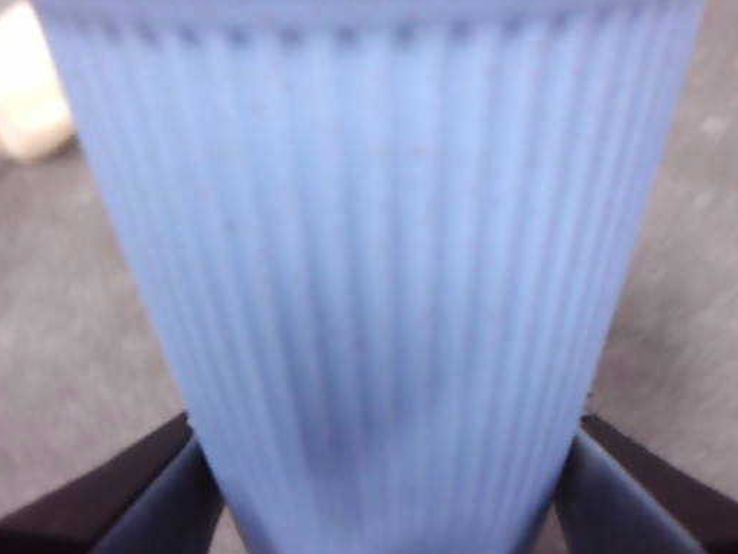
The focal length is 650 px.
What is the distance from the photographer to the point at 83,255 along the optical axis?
0.250m

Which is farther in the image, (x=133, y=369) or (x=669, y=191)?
(x=669, y=191)

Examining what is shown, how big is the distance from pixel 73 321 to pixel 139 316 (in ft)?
0.071

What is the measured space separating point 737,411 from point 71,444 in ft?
0.627

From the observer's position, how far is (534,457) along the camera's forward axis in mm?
86

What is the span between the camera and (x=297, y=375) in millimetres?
69

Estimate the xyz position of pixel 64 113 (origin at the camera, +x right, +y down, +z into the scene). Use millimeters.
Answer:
(-123, -66, 270)

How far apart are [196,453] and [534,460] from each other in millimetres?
54

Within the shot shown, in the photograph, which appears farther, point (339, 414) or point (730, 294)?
point (730, 294)

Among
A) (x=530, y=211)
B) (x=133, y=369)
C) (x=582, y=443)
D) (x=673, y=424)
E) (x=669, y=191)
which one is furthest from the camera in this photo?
(x=669, y=191)

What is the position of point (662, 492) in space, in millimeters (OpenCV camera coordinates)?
(41, 30, 90)

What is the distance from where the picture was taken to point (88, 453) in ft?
0.606

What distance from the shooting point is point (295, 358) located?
6.8 cm

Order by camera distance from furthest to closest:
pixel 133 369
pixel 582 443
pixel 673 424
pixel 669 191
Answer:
pixel 669 191, pixel 133 369, pixel 673 424, pixel 582 443

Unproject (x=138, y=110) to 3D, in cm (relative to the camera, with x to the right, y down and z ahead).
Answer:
(-2.0, -1.4, 5.6)

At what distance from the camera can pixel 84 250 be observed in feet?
0.826

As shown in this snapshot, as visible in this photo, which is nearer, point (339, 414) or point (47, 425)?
point (339, 414)

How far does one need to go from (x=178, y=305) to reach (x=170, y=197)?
0.014m

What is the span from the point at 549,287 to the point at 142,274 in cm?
4.4

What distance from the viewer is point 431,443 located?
2.95 inches

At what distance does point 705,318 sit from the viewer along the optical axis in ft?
0.706

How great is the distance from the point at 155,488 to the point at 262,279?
0.156 ft

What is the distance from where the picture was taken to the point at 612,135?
59mm
